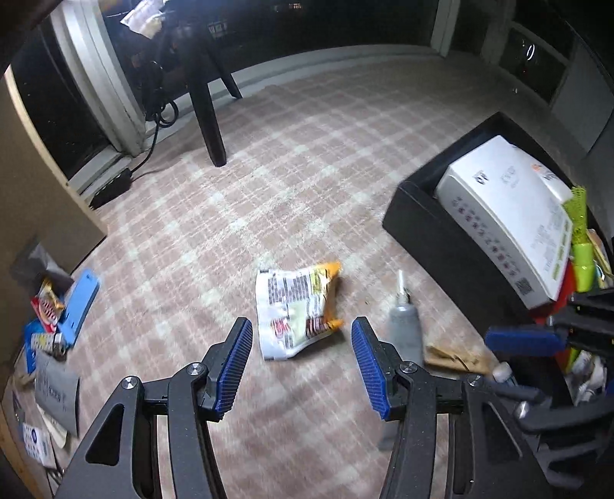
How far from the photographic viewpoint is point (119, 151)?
224 mm

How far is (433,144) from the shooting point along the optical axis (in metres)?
0.23

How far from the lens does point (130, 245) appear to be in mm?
178

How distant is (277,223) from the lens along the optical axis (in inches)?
7.13

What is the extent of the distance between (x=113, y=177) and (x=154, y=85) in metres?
0.14

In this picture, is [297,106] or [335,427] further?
[297,106]

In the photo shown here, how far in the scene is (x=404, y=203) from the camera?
5.59 inches

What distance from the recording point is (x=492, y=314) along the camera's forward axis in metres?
0.12

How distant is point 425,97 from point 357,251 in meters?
0.32

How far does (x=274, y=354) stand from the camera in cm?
14.0

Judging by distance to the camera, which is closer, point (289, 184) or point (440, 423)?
point (440, 423)

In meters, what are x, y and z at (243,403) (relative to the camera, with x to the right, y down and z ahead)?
(-0.039, 0.092, 0.128)

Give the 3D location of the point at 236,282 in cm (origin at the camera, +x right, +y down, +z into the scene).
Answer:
(-4.8, 1.6, 16.2)

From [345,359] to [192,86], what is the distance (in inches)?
10.18

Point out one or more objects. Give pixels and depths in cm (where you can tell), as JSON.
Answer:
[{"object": "dark chair leg", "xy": [209, 115], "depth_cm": 18.0}, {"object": "grey tube", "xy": [403, 329], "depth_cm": 13.4}, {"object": "black box", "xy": [421, 230], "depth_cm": 14.3}, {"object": "grey pouch", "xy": [58, 391]}, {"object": "wooden clothespin", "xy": [453, 359], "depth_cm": 12.5}]

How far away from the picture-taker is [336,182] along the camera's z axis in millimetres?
197

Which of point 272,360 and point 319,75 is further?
point 319,75

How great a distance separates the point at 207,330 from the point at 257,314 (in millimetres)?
38
